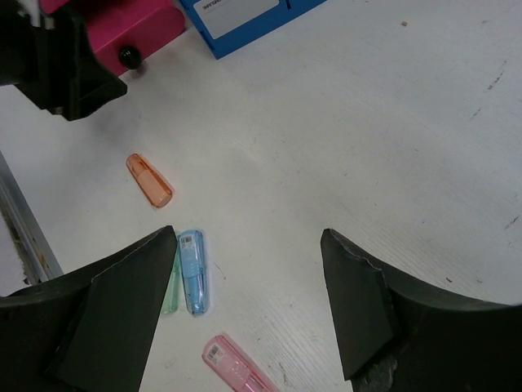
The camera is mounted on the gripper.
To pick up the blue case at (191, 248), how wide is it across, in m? Something like 0.024 m.
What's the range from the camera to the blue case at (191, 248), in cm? Depth: 32.8 cm.
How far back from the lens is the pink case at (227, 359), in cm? Looks like 28.5 cm.
